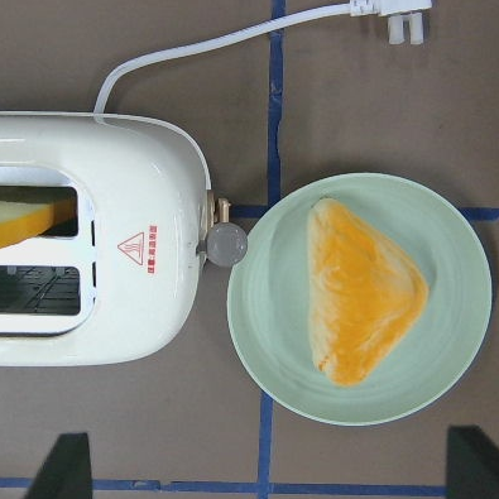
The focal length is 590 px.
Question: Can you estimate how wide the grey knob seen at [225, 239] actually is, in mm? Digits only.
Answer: 22

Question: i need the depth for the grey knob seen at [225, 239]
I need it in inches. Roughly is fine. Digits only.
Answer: 12

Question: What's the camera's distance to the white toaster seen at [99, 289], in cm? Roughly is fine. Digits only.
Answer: 30

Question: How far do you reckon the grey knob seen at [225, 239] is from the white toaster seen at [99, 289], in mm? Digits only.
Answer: 71

